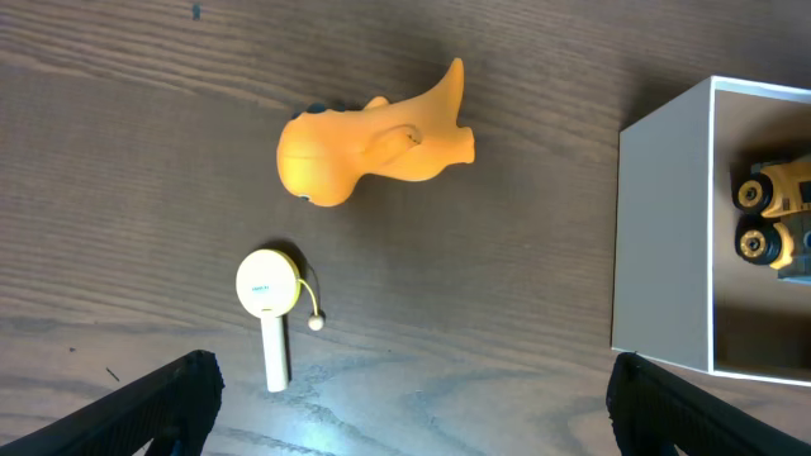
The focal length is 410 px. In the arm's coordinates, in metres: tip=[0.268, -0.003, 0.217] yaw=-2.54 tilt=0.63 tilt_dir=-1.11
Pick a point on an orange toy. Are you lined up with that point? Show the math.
Orange toy: pixel (401, 139)
Spot straight below the gripper: (377, 320)
Offset right in the picture ≈ 0.010 m
Offset up in the picture ≈ 0.116 m
Picture right, in the arm's axes = (cos(yaw), sin(yaw)) = (cos(-2.54), sin(-2.54)) = (-0.824, -0.566)
Picture up, in the arm's axes = (-sin(yaw), cos(yaw)) = (0.566, -0.824)
Move = offset right × picture right + offset up × picture up = 0.010 × (-0.824, -0.566) + 0.116 × (0.566, -0.824) = (0.057, -0.101) m
New position = tip + move = (0.268, -0.003) + (0.057, -0.101) = (0.325, -0.104) m
Distance to move = √(0.057² + (-0.101)²) = 0.116 m
Lined up (within 0.02 m)? 0.116 ≥ 0.02, so no
